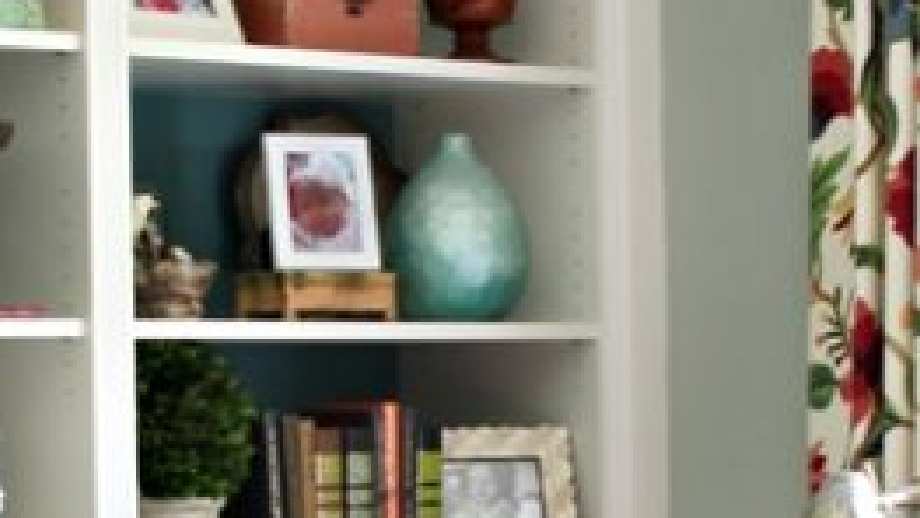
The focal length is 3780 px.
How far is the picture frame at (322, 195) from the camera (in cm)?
500.8
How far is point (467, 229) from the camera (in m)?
5.094
